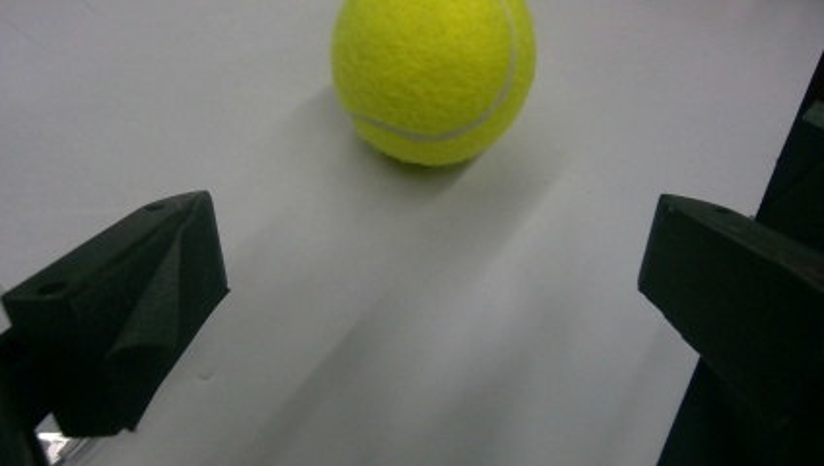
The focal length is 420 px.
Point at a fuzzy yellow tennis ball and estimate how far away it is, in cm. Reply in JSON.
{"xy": [434, 57], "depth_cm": 11.0}
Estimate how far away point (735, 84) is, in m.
0.20
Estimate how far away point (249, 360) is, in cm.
12.1
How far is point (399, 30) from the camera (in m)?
0.11
